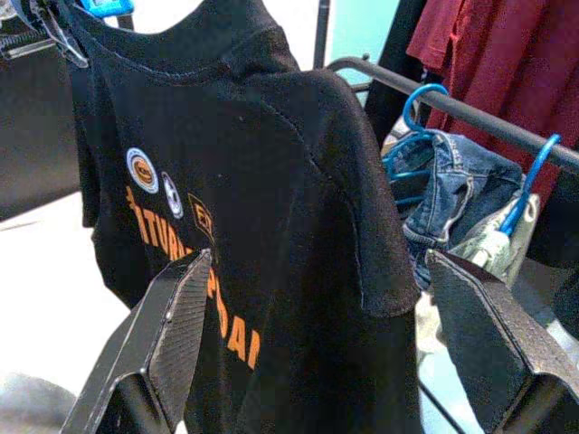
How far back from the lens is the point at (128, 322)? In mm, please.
I'd estimate 78 mm.

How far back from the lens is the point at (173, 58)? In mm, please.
I'd estimate 182 mm.

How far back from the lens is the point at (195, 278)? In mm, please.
I'd estimate 97 mm.

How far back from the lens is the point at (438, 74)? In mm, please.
I'd estimate 558 mm.

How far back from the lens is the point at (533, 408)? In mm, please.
I'd estimate 70 mm.

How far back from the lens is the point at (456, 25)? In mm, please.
I'd estimate 528 mm.

